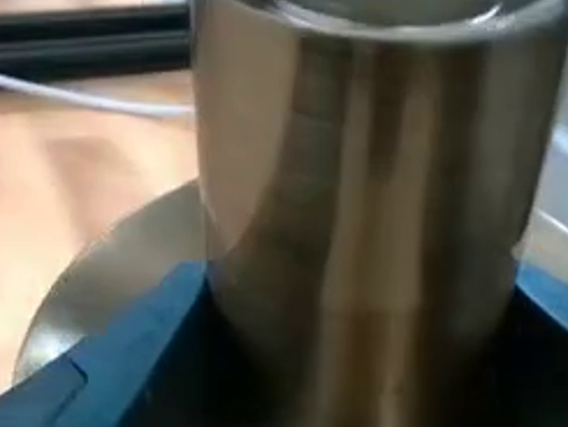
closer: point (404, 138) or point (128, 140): point (404, 138)
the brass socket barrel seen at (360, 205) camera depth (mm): 68
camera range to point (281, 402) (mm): 90
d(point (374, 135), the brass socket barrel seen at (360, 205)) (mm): 8
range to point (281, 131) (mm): 66
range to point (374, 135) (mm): 63
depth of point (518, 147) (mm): 68
